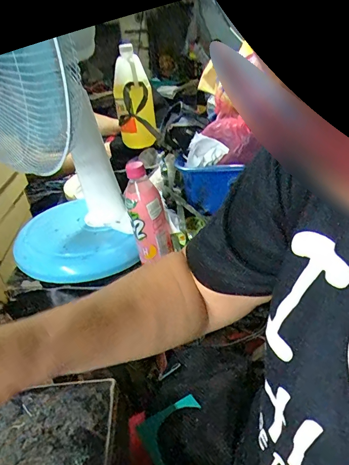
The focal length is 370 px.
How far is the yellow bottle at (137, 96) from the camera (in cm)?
86.9
